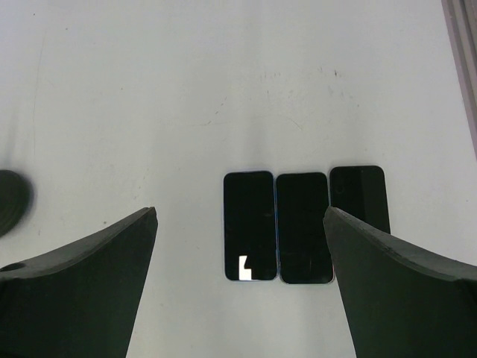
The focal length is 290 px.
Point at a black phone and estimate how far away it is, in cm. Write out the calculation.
Pixel: (358, 186)
Edge pixels: (331, 200), (386, 199)
Apparent size = sqrt((386 - 331)**2 + (200 - 199)**2) = 55 px
Actual size ~ 7.2 cm
Depth = focal length * actual size / apparent size = 290 * 7.2 / 55 = 38.0 cm
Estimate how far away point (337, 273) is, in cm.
13.2
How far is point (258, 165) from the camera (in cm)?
41.5
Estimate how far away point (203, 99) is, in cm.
44.7
